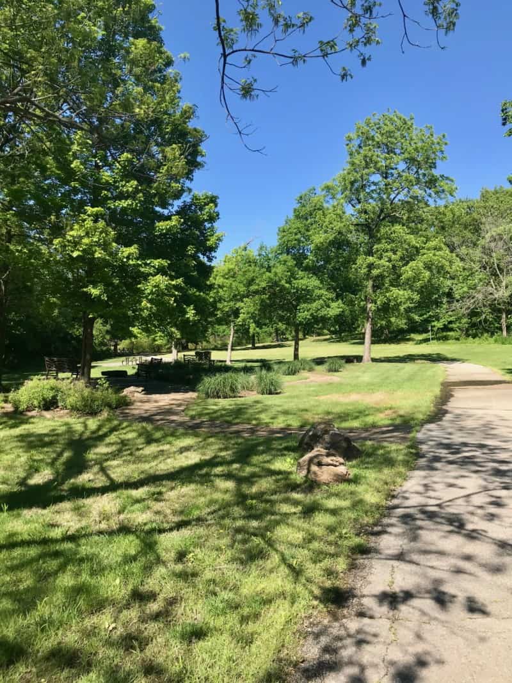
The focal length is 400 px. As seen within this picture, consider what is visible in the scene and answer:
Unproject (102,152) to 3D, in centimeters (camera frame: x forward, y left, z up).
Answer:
(1240, 477, 587)

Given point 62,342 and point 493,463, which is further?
point 62,342

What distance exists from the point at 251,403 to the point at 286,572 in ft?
28.4

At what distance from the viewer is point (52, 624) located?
2.57 metres

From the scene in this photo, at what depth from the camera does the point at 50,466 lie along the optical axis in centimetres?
608

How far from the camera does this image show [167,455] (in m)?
6.61

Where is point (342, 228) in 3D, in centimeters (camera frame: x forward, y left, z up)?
(2489, -535, 701)

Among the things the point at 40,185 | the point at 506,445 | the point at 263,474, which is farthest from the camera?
the point at 40,185

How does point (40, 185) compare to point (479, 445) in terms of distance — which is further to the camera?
point (40, 185)

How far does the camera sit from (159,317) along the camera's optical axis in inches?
546

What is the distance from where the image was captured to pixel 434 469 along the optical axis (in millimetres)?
5602

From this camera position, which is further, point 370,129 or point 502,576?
point 370,129

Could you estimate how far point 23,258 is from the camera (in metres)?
11.8

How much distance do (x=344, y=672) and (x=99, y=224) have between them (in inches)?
461

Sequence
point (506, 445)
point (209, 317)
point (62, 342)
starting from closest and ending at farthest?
point (506, 445) < point (209, 317) < point (62, 342)

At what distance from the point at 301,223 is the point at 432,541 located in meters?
24.5

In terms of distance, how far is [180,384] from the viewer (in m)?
17.3

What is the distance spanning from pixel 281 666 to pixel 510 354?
31.4 meters

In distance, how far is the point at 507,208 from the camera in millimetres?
46312

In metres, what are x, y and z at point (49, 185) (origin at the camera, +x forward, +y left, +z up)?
(12.60, 6.50, 4.90)

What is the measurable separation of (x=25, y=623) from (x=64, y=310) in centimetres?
1600

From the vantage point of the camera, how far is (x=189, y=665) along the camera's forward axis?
2236mm

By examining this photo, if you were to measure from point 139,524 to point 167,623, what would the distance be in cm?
161
